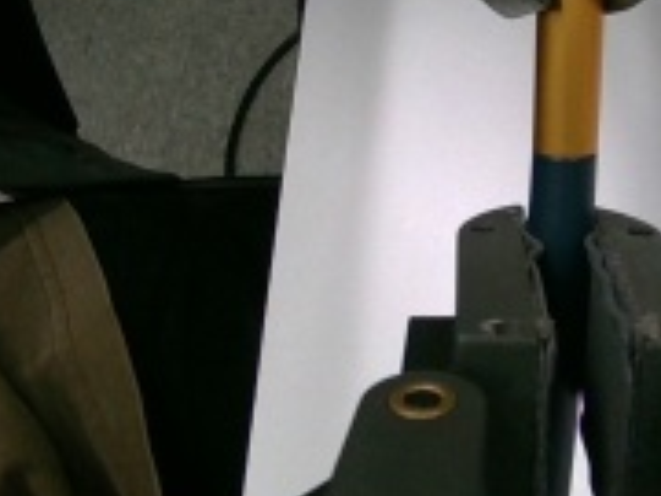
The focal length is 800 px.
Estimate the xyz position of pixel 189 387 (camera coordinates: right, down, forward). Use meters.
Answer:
(-0.050, 0.051, 0.310)

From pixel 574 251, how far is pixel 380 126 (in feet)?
0.456

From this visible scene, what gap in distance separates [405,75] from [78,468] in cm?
17.6

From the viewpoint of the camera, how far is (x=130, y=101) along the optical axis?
3.654 feet

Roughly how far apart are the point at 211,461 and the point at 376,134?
0.140m

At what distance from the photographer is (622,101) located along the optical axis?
0.708 feet

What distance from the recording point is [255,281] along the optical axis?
0.339m

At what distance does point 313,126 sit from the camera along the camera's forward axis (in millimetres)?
232

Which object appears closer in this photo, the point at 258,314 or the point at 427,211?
the point at 427,211

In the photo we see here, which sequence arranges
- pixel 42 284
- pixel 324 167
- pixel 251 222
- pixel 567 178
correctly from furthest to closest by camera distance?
pixel 251 222
pixel 42 284
pixel 324 167
pixel 567 178

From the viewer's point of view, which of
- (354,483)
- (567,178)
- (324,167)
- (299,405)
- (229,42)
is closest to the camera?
(354,483)

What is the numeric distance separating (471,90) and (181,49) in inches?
38.08

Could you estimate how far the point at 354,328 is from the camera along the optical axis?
0.202 meters

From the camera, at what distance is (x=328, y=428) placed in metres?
0.192

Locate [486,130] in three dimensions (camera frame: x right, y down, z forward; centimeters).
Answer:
(4.4, -3.3, 22.0)

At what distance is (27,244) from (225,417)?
4.26 inches

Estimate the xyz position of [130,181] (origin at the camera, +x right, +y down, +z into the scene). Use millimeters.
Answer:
(-88, -30, 379)

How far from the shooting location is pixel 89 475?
11.53 inches

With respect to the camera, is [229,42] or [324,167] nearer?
[324,167]

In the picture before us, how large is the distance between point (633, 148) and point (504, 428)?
15.4cm

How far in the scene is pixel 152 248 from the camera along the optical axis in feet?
1.123

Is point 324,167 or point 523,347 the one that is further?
point 324,167

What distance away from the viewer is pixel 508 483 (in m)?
0.077
